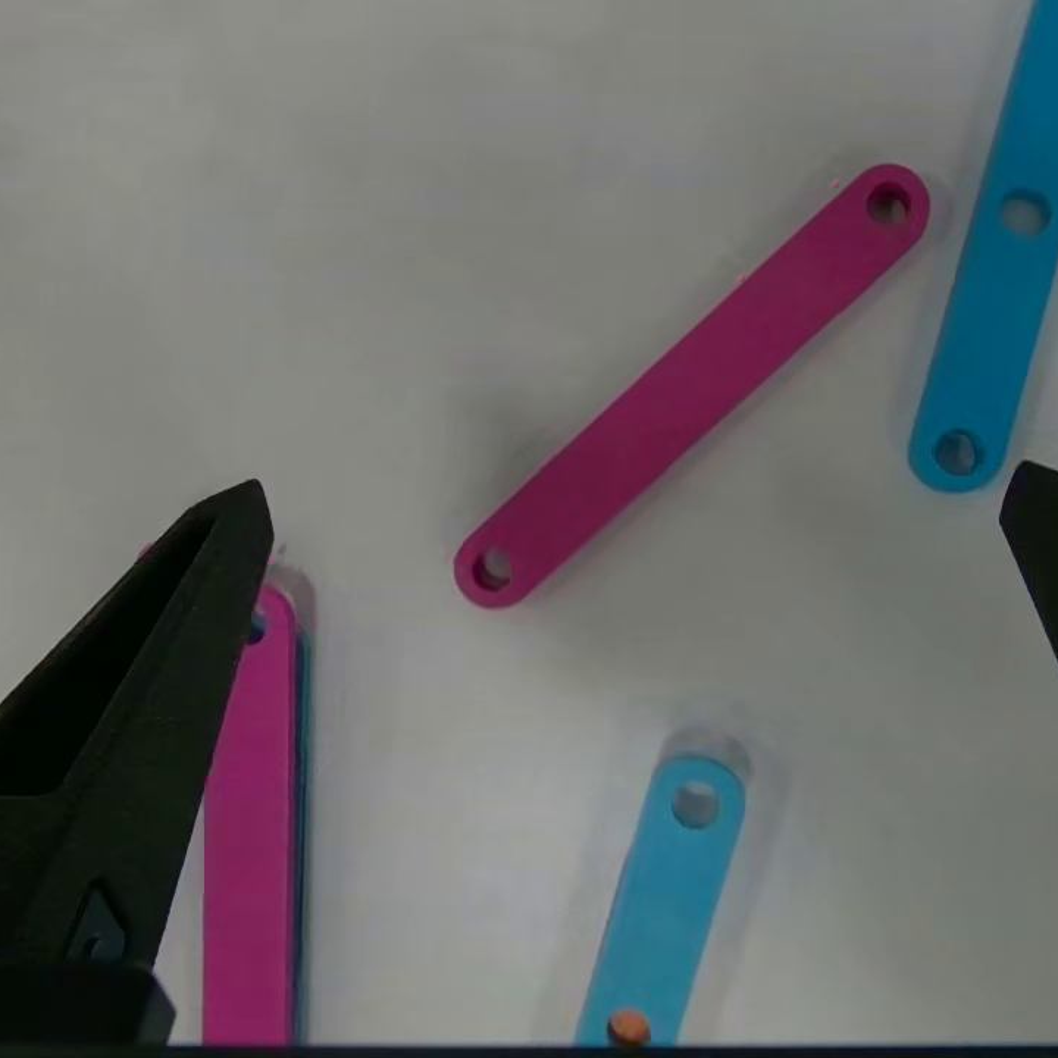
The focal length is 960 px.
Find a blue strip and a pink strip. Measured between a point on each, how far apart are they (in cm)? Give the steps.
Blue strip: pixel (1030, 203), depth ≈ 19.7 cm
Pink strip: pixel (801, 288), depth ≈ 20.0 cm
Offset across the image ≈ 5.0 cm
Depth offset = 20.0 - 19.7 = 0.3 cm
Straight-line distance = sqrt(offset across the image^2 + depth offset^2) = sqrt(5.0^2 + 0.3^2) = 5.0 cm
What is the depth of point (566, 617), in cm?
21.1
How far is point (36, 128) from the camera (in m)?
0.230
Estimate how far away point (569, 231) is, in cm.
21.3
